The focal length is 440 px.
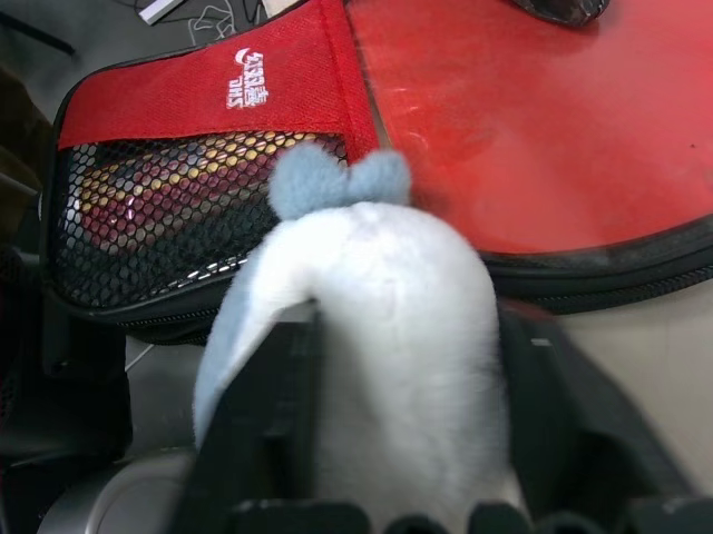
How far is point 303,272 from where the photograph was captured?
92 millimetres

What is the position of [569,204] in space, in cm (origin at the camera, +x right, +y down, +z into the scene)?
(6.4, -1.9, 12.8)

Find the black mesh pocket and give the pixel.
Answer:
(144, 221)

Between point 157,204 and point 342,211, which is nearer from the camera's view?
point 342,211

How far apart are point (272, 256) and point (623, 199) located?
0.101m

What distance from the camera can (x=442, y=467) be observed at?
0.261 feet

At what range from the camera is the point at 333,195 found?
0.102 m

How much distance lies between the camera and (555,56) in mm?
151

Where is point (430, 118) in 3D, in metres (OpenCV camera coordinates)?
(0.027, -0.051, 0.150)

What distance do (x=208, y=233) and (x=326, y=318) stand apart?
75 mm

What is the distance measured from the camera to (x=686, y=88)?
0.445ft

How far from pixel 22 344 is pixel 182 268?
0.133 metres

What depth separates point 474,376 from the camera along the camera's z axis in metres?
0.082

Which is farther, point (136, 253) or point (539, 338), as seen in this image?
point (136, 253)

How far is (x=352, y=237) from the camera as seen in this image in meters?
0.089

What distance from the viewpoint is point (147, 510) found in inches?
9.08

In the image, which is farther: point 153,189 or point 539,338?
point 153,189

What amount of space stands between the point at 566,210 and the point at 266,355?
98 mm
